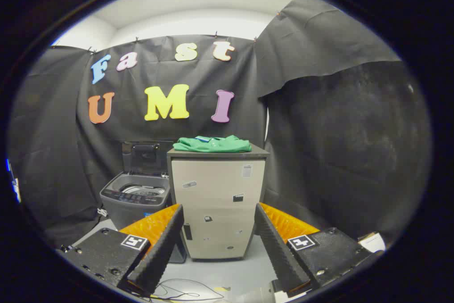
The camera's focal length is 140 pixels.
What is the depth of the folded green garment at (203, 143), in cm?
57.6
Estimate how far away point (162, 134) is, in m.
1.053
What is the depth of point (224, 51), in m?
0.968
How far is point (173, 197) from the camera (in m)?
0.540
